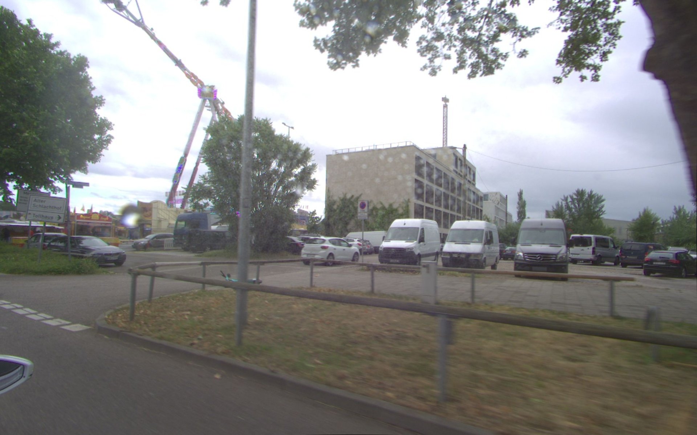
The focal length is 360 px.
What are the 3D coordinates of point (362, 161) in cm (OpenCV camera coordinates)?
(201, -898, 5323)

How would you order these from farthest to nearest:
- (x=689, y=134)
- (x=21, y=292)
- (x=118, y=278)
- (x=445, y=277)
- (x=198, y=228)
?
(x=198, y=228), (x=445, y=277), (x=118, y=278), (x=21, y=292), (x=689, y=134)

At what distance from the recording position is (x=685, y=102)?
4.08m

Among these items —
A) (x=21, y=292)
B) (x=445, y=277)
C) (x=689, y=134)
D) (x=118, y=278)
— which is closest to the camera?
(x=689, y=134)

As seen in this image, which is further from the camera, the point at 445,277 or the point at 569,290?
the point at 445,277

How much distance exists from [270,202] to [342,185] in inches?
1222

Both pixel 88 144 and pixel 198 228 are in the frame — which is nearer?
pixel 88 144

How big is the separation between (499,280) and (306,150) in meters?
16.0

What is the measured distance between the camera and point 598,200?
5004 centimetres

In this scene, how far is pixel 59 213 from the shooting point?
14.2 meters

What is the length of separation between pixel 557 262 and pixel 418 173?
3859 cm

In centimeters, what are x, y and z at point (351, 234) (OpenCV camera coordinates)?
(31, 129, 4447)

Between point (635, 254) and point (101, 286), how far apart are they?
1290 inches

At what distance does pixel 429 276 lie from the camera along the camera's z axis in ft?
25.7

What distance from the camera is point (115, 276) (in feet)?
41.7

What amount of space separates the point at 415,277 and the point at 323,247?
6202mm

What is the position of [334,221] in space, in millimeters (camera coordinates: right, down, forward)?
(-2272, -361, 55172)

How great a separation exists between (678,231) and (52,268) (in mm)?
62379

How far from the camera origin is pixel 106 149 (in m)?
22.8

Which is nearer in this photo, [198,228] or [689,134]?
[689,134]

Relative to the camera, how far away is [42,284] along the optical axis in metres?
10.0

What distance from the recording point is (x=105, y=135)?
22.6 metres

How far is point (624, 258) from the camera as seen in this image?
89.0 ft
